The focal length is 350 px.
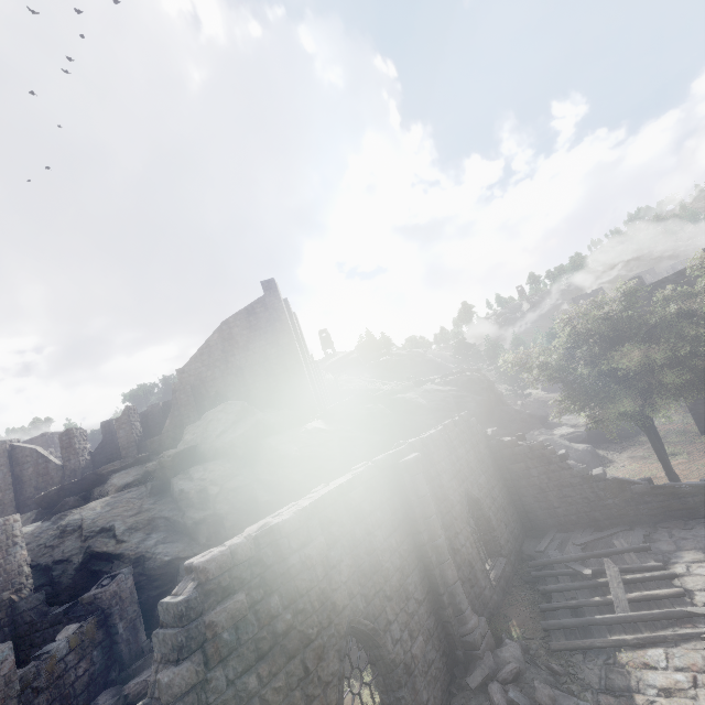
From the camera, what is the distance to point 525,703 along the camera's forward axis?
8586mm

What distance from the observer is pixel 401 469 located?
441 inches

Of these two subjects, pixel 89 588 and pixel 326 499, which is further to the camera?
pixel 89 588

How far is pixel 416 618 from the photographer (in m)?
9.68

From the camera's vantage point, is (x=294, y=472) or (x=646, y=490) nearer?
(x=646, y=490)

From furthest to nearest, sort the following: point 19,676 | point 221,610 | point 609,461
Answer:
point 609,461, point 19,676, point 221,610

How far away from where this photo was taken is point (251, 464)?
21.9 m

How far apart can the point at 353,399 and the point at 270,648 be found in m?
20.5

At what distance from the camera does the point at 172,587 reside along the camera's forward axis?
17.6 m

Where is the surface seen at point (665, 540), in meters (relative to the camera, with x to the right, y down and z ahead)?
(12.23, 7.33, 13.76)

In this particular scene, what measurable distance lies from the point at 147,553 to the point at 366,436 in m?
13.4

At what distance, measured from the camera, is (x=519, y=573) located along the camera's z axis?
14938mm

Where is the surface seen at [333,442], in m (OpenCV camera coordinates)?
(-1.21, 5.65, 22.19)

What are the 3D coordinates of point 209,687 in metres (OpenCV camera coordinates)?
(-2.27, 5.34, 5.61)

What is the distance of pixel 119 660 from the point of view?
13961mm

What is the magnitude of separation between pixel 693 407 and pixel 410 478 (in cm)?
2722

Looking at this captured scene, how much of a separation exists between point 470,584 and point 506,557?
3462 millimetres

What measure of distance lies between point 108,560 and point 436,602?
17024mm

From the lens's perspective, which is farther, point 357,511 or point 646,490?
point 646,490

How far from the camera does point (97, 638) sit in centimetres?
1366

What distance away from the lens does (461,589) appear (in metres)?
10.8

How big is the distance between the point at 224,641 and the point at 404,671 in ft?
17.2

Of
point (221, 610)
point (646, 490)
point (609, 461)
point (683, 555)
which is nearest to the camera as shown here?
point (221, 610)
